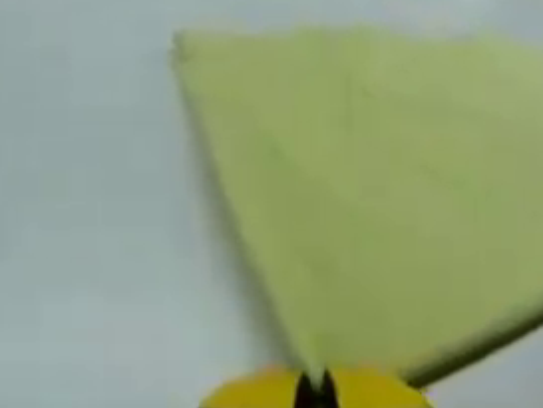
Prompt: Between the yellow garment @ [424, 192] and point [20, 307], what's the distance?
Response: approx. 169 mm

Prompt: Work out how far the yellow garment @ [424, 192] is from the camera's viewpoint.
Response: approx. 175 mm

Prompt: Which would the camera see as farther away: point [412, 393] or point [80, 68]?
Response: point [80, 68]

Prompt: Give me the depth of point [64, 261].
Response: approx. 144 mm

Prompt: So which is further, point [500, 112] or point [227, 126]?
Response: point [500, 112]

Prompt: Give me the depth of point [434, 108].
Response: approx. 222 mm

